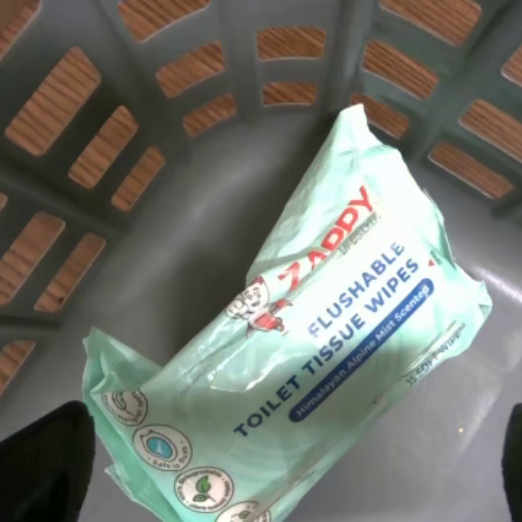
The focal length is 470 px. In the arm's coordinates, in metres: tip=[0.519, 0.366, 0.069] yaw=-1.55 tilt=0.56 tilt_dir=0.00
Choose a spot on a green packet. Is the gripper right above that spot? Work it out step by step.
Green packet: at (228, 427)
Where the gripper would land: (287, 410)
Offset right in the image ≈ -0.013 m
Offset up in the image ≈ -0.004 m
Image right, in the arm's axes = (cos(yaw), sin(yaw)) = (cos(-1.55), sin(-1.55)) = (0.021, -1.000)
Image up, in the arm's axes = (-sin(yaw), cos(yaw)) = (1.000, 0.021)
Move = offset right × image right + offset up × image up = -0.013 × (0.021, -1.000) + (-0.004) × (1.000, 0.021) = (-0.004, 0.013) m
Goal = tip + move = (0.519, 0.366) + (-0.004, 0.013) = (0.515, 0.379) m
Length of the move = √((-0.004)² + 0.013²) = 0.014 m
Lined up (within 0.02 m)? 0.014 < 0.02, so yes
